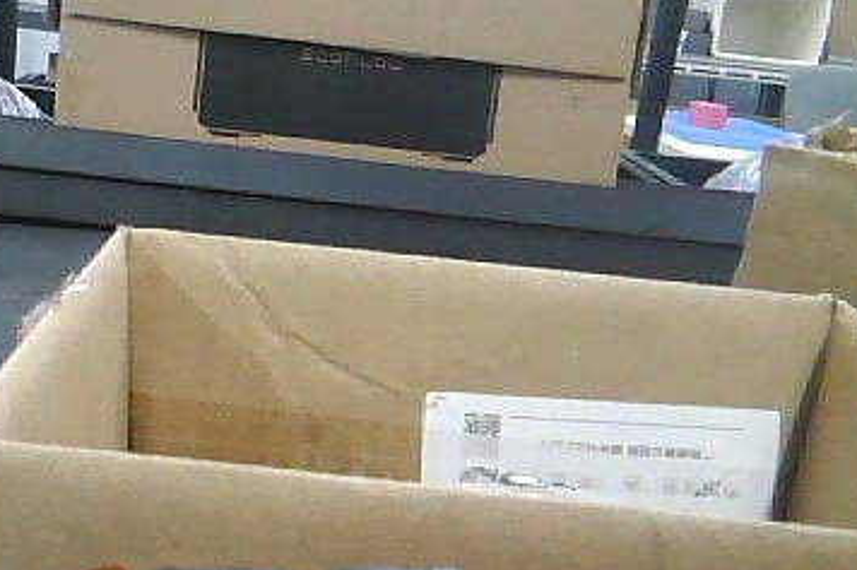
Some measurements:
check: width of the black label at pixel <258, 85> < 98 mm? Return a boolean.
true
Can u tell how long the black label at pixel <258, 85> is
~249 mm
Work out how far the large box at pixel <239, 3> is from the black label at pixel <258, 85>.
~69 mm
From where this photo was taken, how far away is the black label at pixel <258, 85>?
~997 mm
